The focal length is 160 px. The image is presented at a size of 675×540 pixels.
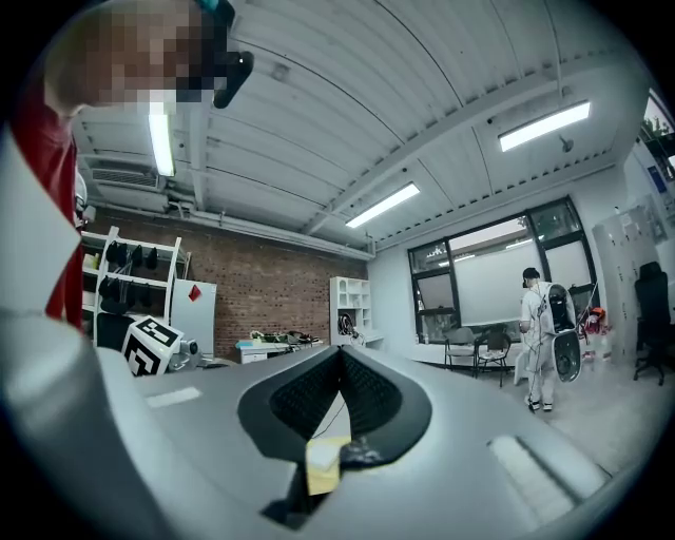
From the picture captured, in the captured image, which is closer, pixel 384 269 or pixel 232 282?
pixel 232 282

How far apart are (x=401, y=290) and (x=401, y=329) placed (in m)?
0.855

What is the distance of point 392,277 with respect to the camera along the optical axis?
3589mm

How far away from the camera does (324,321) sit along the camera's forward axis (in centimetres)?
310.5

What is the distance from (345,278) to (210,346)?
8.321ft

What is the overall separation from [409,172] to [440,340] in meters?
3.055

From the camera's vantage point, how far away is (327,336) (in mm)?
3062

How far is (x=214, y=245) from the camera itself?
2.165 meters

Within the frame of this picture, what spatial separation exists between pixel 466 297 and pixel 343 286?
7.943ft

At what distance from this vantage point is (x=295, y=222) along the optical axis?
2941 mm

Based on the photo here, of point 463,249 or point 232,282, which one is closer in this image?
point 232,282

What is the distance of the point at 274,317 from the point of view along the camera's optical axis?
2545mm

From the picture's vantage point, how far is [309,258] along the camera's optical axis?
322.6 centimetres

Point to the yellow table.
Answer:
(322, 464)

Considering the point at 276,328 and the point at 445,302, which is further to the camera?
the point at 445,302

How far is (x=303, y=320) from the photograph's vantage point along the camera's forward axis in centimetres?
285.0

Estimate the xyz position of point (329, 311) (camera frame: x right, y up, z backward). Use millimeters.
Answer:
(-219, -902, -3221)

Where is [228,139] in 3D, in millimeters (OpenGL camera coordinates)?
(-1170, 1346, -1188)
